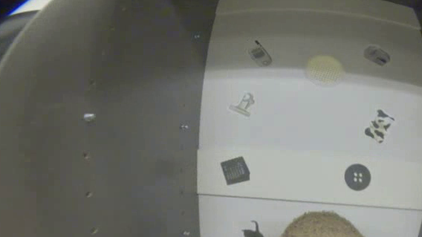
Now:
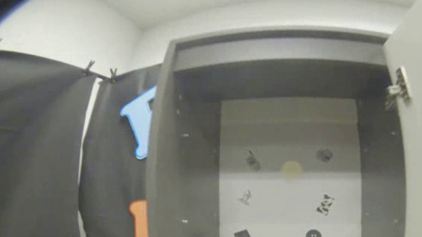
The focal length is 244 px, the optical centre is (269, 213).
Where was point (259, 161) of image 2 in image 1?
[271, 53]
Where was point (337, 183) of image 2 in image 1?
[398, 97]
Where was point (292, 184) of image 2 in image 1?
[325, 88]
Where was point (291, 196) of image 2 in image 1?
[324, 106]
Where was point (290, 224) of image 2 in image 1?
[320, 153]
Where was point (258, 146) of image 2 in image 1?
[272, 36]
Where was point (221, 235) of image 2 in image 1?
[199, 165]
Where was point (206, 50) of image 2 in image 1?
out of view
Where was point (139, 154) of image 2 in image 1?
hidden
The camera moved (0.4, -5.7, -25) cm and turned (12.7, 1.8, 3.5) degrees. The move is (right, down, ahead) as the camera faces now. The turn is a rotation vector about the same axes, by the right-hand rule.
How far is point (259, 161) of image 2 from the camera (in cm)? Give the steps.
Match in image 1: (271, 53)
Lens distortion: too large to triangulate
Depth by eye: about 59.9 cm
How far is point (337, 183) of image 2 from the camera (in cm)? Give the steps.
Match in image 1: (398, 97)
Lens distortion: too large to triangulate
Depth by eye: about 58.3 cm
